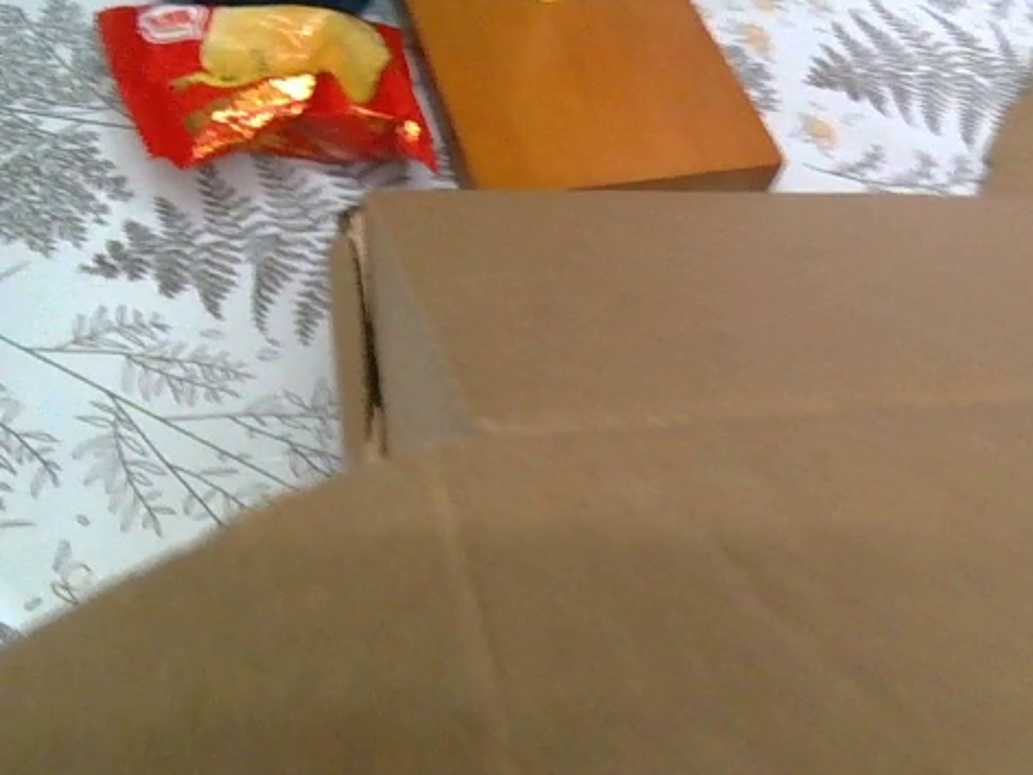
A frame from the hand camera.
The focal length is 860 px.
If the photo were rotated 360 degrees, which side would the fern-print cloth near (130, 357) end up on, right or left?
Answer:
left
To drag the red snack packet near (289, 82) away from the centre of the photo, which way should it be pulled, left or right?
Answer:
left
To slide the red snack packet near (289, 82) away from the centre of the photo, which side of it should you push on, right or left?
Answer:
right
